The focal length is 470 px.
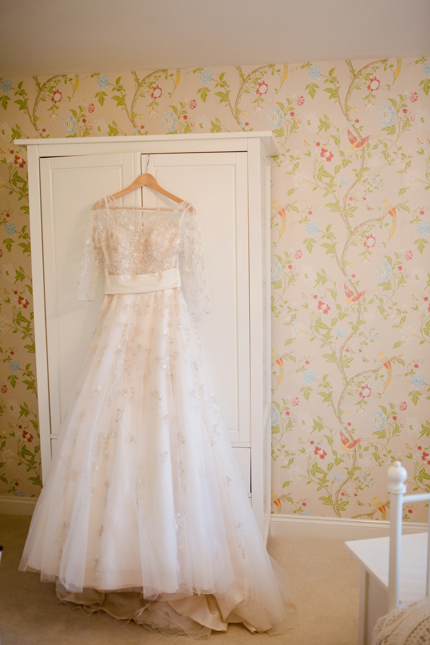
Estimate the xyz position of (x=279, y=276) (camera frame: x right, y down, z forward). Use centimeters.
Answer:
(37, -26, 266)

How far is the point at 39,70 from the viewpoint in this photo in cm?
267

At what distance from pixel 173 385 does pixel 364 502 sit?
4.76ft

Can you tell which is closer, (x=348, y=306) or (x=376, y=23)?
(x=376, y=23)

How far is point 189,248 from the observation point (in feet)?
7.08

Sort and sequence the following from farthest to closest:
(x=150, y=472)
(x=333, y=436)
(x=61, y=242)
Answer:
(x=333, y=436)
(x=61, y=242)
(x=150, y=472)

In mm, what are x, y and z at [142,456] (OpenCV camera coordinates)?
(-292, 541, 1903)

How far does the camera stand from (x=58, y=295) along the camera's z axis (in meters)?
2.29

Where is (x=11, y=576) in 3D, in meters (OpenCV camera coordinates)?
(-1.03, 1.29, 2.39)

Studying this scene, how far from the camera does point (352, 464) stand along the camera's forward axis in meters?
2.68

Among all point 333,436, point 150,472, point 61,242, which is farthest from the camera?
point 333,436

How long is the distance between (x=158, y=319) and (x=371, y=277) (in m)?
1.25

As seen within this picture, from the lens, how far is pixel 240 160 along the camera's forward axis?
213 cm

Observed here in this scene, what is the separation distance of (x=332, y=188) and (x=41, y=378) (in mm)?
1832

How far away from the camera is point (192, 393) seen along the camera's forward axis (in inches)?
78.7

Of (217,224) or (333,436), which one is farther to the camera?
(333,436)

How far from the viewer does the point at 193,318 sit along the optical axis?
87.5 inches

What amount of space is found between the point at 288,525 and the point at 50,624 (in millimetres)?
1351

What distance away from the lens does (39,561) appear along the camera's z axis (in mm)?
1881

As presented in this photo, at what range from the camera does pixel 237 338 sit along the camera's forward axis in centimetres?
220

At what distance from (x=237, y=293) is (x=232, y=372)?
1.22 feet

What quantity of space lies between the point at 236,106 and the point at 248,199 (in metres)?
0.79

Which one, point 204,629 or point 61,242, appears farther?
point 61,242
